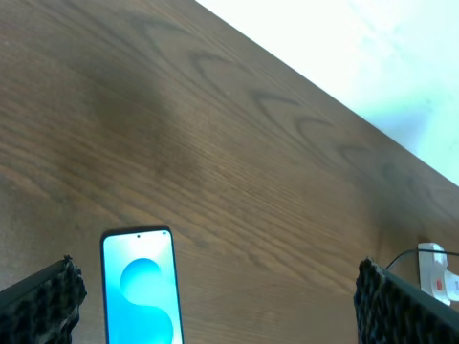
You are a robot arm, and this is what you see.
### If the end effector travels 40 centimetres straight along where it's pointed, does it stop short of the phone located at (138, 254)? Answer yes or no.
no

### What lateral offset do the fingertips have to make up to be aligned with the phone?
It comes to 8.7 centimetres to the left.

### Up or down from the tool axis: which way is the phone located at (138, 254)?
Shift down.

